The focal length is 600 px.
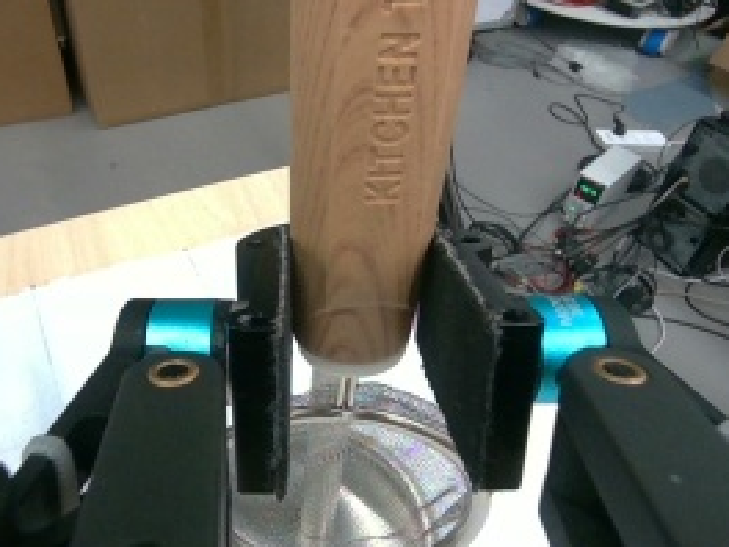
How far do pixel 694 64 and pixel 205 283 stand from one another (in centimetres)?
269.2

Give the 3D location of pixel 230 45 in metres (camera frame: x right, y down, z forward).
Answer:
(-0.409, -0.696, 1.774)

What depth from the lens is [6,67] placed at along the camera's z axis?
1558 millimetres

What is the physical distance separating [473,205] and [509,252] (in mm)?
219

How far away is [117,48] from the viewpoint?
1.597 metres

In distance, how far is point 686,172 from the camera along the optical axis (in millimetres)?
1497

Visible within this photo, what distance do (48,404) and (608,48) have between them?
2.721m

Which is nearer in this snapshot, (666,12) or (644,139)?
(644,139)

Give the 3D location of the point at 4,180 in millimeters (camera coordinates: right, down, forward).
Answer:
(-974, -250, 1511)

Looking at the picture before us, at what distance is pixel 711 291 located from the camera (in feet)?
5.158

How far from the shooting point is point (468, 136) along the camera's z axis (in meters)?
1.977

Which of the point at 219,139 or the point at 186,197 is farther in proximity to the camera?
the point at 219,139

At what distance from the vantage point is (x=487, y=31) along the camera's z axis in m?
2.568

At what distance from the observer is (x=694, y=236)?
4.976 ft

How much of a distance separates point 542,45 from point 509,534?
2.506m

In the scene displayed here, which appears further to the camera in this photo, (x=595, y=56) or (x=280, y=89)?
(x=595, y=56)

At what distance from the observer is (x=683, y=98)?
234.1 cm

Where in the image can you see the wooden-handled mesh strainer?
(387,131)
